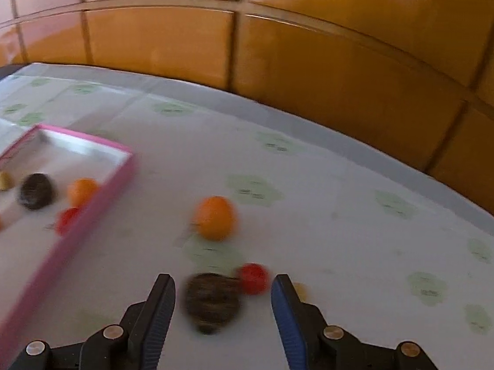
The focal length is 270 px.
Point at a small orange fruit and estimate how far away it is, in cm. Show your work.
Location: (215, 216)
Endpoints: (208, 239), (222, 197)
Span in pixels = √((222 - 208)² + (239 - 197)²) = 44 px
True span ≈ 4.0 cm
Depth = focal length · true span / span in pixels = 270 · 4.0 / 44 = 24.5 cm
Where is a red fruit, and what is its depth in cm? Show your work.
Location: (254, 275)
Endpoints: (253, 263), (253, 294)
Span in pixels = 294 - 263 = 31 px
True span ≈ 2.7 cm
Depth = focal length · true span / span in pixels = 270 · 2.7 / 31 = 23.5 cm
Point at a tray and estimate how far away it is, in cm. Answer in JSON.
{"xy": [0, 275], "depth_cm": 19.9}
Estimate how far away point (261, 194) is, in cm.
30.3
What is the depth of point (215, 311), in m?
0.192
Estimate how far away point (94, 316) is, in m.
0.198
